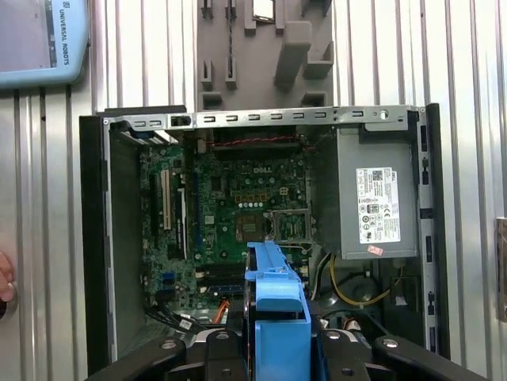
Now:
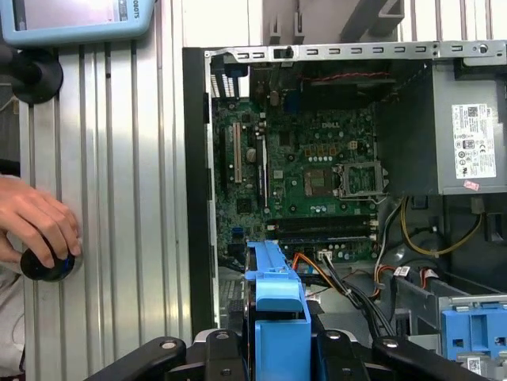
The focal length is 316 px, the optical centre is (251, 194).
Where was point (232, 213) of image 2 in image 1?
[163, 259]
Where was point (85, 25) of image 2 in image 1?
[15, 70]
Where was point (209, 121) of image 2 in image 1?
[107, 189]
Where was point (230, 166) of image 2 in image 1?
[160, 212]
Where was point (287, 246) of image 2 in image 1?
[217, 293]
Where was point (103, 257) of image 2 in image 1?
[38, 301]
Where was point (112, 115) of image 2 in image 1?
[47, 159]
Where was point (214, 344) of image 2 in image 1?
on the gripper
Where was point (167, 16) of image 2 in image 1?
[102, 59]
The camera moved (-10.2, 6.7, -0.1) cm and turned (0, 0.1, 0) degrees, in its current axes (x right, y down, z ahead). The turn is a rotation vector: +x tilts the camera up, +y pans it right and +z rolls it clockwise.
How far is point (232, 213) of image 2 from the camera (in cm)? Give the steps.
Same point in image 1: (163, 259)
Lens distortion: small
Without the rotation = (163, 259) rotated by (0, -0.1, 0) degrees = (162, 259)
Parallax in x = 162 − 232 = -70 px
Pixels from centre = 162 − 251 = -89 px
Depth = (focal length × move right − pixels from centre × move ahead) / parallax = (316 × (-10.2) − (-89) × (-0.1)) / (-70) = (-3223.2 − 8.9) / (-70) = -3232.1 / (-70) = 46.2 cm
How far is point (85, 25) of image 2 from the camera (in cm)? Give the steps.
Same point in image 1: (15, 70)
Lens distortion: small
Without the rotation = (15, 70) rotated by (0, -0.1, 0) degrees = (14, 70)
Parallax in x = 14 − 85 = -71 px
Pixels from centre = 14 − 251 = -237 px
Depth = (focal length × move right − pixels from centre × move ahead) / parallax = (316 × (-10.2) − (-237) × (-0.1)) / (-71) = (-3223.2 − 23.7) / (-71) = -3246.9 / (-71) = 45.7 cm
